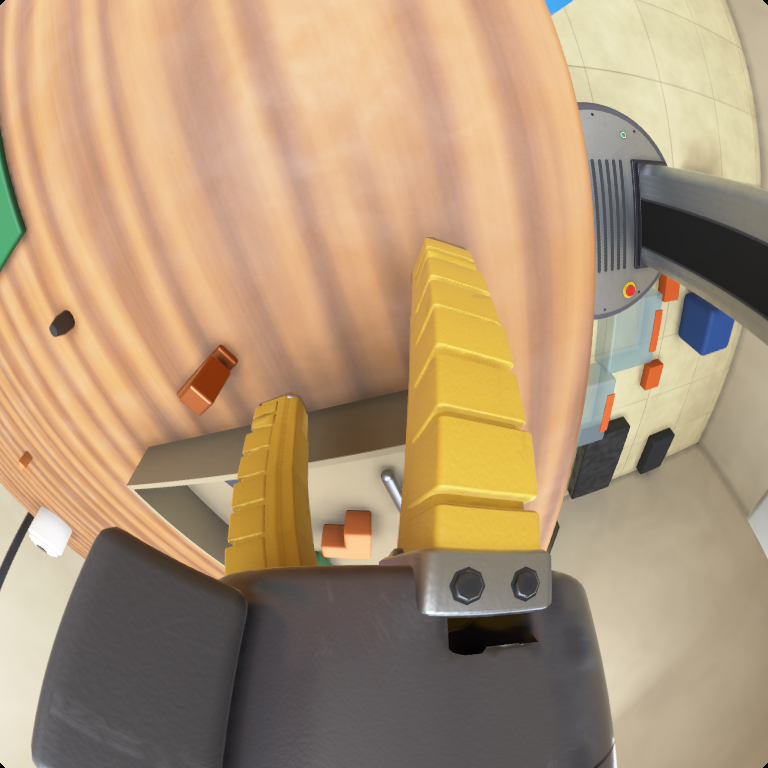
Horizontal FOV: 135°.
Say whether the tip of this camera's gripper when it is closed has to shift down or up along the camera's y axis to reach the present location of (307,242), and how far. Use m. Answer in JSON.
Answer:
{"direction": "up", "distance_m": 0.070}

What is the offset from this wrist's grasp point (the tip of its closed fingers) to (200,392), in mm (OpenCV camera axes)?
(-97, 3, 4)

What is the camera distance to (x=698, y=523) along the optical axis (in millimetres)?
1126

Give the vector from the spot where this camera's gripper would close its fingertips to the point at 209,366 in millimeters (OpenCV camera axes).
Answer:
(-99, -10, 17)

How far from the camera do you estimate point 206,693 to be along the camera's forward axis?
0.80 inches

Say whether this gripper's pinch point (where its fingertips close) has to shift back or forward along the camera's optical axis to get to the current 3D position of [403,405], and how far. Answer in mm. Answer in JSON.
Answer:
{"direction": "forward", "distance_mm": 46}

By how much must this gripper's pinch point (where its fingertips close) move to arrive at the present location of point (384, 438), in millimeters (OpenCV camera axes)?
(-5, 28, 29)

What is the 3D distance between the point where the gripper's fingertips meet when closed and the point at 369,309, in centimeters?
4.9

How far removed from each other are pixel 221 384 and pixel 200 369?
1.4 cm

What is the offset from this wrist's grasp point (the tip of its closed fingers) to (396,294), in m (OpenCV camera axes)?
(0.001, -0.047, 0.022)

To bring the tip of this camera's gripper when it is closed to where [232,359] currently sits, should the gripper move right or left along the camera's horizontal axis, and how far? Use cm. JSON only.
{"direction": "left", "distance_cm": 9.5}

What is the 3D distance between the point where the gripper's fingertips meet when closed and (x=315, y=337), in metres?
0.06

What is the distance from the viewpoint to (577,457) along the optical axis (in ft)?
4.64

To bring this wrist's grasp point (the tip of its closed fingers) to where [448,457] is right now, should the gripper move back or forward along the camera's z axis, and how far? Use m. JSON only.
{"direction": "back", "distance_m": 0.098}

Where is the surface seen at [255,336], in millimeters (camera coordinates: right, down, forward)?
(-73, -27, 175)

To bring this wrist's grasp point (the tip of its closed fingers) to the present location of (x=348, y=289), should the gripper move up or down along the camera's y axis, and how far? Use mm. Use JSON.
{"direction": "up", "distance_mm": 49}

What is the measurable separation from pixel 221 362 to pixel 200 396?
3.8 centimetres

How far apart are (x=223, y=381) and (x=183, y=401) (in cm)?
2.5

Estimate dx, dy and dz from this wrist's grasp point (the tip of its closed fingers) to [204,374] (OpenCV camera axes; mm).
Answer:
(-99, -6, 11)

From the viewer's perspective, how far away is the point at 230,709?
0.073 ft
